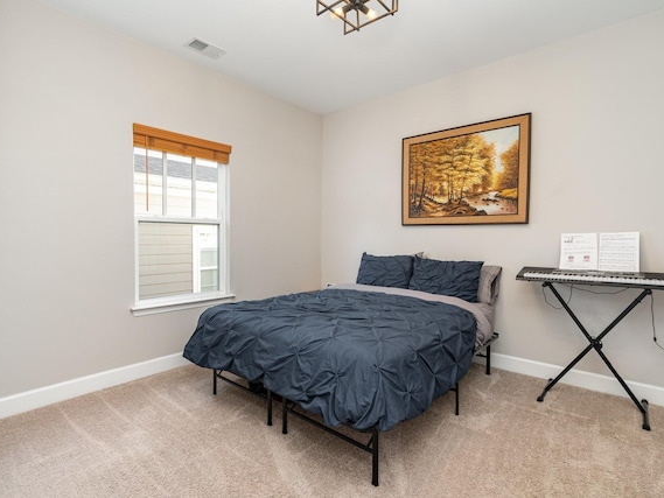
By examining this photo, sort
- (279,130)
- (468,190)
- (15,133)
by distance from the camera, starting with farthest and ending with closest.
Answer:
(279,130), (468,190), (15,133)

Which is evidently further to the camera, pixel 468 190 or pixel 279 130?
pixel 279 130

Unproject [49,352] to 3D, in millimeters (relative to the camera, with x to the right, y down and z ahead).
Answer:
(-2009, 737, 2360)

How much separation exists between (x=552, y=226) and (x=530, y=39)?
1.53 meters

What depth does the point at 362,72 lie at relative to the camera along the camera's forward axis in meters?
3.34

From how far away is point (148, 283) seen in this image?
2974 mm

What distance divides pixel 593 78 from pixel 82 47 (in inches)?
153

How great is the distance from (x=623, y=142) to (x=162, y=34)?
143 inches

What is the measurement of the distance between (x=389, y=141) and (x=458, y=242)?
4.47 feet

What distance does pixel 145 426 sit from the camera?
2094 millimetres

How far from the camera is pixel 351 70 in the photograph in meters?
3.30

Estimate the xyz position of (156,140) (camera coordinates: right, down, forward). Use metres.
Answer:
(-1.51, -0.93, 2.89)

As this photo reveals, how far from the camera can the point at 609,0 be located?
239 centimetres

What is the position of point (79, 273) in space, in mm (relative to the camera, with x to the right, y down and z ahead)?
(-1890, 183, 2495)

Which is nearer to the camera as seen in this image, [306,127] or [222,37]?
[222,37]

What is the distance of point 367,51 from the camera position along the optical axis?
2.97 meters

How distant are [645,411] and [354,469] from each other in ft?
6.60

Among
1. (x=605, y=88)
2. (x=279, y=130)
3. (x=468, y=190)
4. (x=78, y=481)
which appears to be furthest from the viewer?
(x=279, y=130)

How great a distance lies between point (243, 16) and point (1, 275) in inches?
95.6

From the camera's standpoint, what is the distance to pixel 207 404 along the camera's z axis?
7.83ft

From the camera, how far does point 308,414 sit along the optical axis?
2293 mm

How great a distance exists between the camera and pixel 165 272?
3095mm

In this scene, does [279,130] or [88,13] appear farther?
[279,130]
